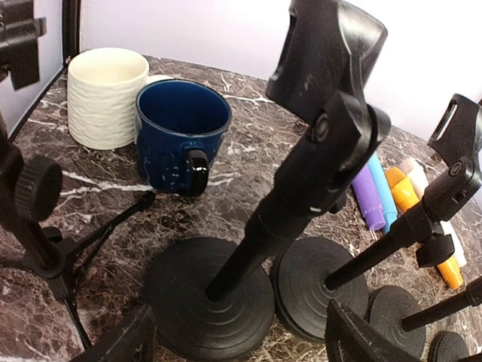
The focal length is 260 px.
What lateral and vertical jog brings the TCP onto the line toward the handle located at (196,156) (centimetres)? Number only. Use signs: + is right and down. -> [-3.2, -2.5]
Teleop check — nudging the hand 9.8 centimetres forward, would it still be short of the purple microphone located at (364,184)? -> yes
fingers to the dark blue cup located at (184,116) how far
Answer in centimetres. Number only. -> 23.1
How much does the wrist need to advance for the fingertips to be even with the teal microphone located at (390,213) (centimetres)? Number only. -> 21.4
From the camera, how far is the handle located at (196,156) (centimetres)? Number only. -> 19.6
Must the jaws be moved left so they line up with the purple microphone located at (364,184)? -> no
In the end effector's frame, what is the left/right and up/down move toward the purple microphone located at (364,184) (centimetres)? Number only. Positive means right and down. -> [18.0, 5.3]
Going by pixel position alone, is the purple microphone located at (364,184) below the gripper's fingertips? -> no
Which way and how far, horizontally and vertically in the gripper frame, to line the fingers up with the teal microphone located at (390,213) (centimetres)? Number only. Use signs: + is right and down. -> [21.8, 8.3]
